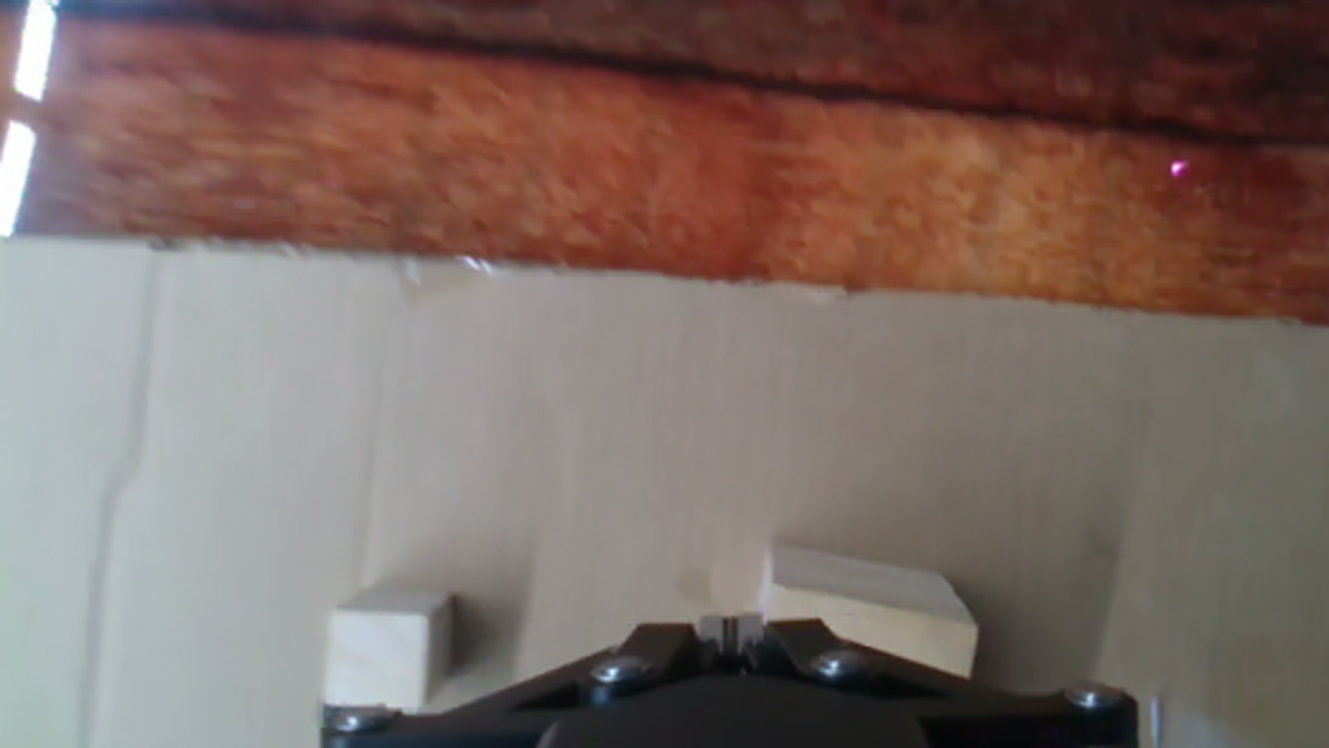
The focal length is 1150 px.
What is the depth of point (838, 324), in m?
0.386
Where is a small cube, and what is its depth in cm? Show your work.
Pixel: (390, 624)
Edge pixels: (329, 644), (449, 654)
Apparent size = √((449 - 329)² + (654 - 644)²) = 120 px
Actual size ≈ 3.6 cm
Depth = focal length × actual size / apparent size = 1150 × 3.6 / 120 = 34.5 cm
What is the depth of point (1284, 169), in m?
0.391
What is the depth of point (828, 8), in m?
0.391
